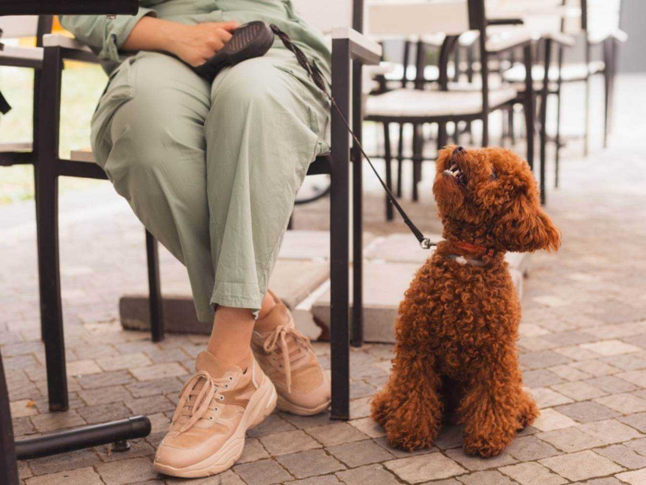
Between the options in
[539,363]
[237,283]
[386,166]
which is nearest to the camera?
[237,283]

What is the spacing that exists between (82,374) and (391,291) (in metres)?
0.98

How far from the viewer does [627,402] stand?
1940mm

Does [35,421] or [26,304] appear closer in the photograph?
[35,421]

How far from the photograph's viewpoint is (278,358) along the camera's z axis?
1.93 m

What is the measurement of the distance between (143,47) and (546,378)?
1333 millimetres

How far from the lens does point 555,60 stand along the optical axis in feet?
36.7

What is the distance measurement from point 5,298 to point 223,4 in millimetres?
1688

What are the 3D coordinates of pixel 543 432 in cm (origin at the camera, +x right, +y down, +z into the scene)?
(50, 43, 178)

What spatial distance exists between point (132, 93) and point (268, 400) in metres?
0.73

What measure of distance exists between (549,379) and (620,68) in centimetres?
1509

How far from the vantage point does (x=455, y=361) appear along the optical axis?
1.65 metres

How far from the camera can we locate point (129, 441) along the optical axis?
70.4 inches

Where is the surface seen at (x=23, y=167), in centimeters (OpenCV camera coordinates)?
(-254, -64, 678)

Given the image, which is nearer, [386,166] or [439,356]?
[439,356]

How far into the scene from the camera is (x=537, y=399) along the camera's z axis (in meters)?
1.98

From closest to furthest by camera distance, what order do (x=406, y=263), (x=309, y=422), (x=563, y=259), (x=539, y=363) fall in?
1. (x=309, y=422)
2. (x=539, y=363)
3. (x=406, y=263)
4. (x=563, y=259)

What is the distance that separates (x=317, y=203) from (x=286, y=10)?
10.1 feet

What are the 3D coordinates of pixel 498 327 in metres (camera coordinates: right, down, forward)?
(0.36, 0.17, 1.61)

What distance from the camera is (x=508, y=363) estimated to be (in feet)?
5.40

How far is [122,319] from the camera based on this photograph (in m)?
2.66

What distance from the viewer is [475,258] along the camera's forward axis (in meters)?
1.61

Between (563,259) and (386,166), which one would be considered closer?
(563,259)
